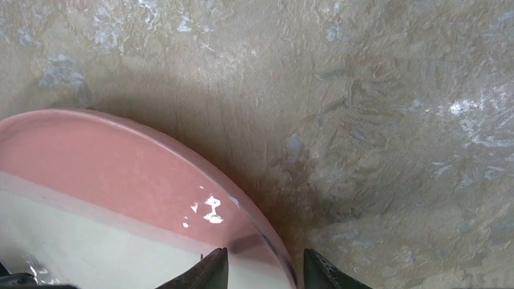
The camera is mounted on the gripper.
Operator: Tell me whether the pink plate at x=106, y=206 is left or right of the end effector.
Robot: left
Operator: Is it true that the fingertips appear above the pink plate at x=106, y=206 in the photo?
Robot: no
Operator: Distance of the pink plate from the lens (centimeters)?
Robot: 17.1 cm
